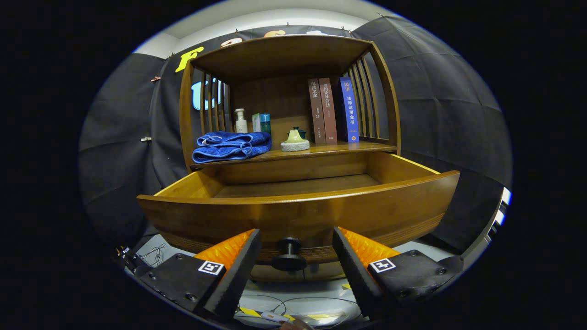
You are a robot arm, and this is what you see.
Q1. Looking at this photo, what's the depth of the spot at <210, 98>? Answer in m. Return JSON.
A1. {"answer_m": 0.397}

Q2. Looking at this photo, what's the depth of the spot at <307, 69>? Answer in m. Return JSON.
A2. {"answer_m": 0.494}

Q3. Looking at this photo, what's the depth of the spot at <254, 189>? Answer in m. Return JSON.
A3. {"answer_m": 0.442}

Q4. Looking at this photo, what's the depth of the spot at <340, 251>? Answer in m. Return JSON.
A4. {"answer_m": 0.110}

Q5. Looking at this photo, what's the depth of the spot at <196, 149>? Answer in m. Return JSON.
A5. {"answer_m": 0.314}

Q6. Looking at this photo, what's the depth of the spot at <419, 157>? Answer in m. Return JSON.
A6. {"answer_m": 0.671}

